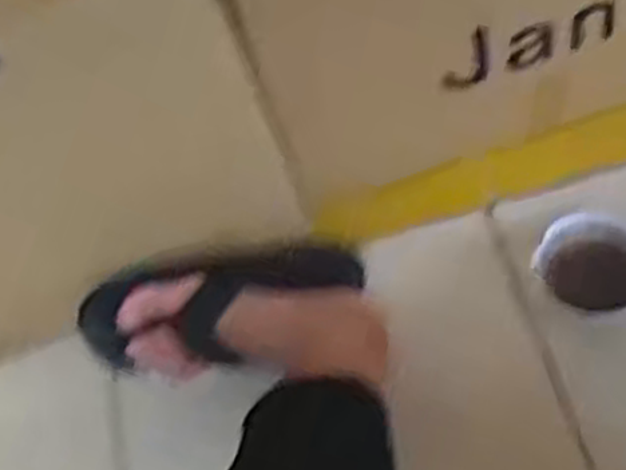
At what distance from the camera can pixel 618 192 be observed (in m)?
0.986

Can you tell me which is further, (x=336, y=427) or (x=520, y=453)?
(x=520, y=453)

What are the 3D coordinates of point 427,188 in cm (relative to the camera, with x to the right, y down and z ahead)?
(12.3, -5.0, 104.8)

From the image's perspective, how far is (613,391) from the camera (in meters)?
0.881

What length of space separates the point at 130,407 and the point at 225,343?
9.8 cm

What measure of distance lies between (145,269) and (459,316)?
11.34 inches

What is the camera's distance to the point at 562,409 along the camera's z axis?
2.895 feet

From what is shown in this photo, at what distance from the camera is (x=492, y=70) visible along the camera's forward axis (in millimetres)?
947

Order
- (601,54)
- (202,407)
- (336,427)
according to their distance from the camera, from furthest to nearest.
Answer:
(601,54) > (202,407) > (336,427)

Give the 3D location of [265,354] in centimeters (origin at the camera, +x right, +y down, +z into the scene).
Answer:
(-4.0, 10.5, 90.3)

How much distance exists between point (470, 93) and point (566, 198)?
0.148 meters

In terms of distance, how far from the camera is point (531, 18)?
2.928 feet

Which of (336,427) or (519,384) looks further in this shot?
(519,384)

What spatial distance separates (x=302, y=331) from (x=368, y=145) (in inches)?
8.51

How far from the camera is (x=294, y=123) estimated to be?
975 mm

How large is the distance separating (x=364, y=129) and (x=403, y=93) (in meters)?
0.058

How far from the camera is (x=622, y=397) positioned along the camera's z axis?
87.9 cm

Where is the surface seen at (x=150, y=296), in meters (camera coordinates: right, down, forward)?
(-0.140, 0.052, 0.901)

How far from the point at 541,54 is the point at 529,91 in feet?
0.170

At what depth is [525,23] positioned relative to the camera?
2.934 ft

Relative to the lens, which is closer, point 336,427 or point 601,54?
point 336,427

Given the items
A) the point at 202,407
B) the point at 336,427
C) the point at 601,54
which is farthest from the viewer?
the point at 601,54

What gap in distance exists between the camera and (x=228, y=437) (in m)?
0.815
